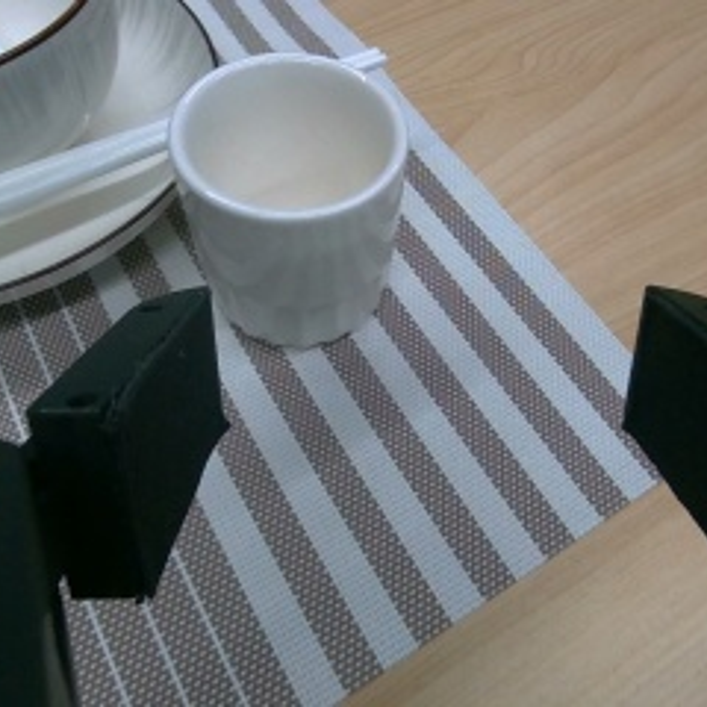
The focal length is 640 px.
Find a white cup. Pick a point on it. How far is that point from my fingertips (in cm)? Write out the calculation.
Where the fingertips would meet: pixel (417, 326), depth ≈ 10.8 cm
White cup: pixel (287, 128), depth ≈ 19.8 cm
Ahead = object depth - fingertip depth = 19.8 - 10.8 = 9.0 cm
Right of the fingertips ≈ -3.6 cm
Down from the fingertips ≈ -6.5 cm
Total distance = sqrt(ahead^2 + right^2 + down^2) = sqrt(9.0^2 + (-3.6)^2 + (-6.5)^2) = 11.7 cm
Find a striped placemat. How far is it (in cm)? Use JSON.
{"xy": [425, 455], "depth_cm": 20.2}
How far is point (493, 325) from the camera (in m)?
0.228
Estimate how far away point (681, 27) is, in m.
0.327
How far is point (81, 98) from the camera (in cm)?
19.8
